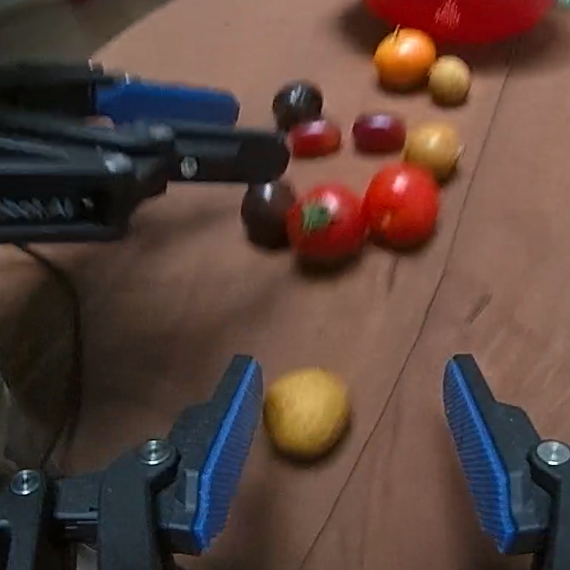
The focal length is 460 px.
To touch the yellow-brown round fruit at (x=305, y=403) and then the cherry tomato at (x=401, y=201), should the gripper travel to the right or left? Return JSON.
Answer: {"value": "right"}
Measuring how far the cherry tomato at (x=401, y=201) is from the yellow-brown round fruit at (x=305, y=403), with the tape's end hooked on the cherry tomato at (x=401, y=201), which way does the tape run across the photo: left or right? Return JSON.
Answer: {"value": "left"}
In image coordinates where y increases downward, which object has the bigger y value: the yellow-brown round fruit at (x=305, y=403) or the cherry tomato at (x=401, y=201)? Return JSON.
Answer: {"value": "the yellow-brown round fruit"}
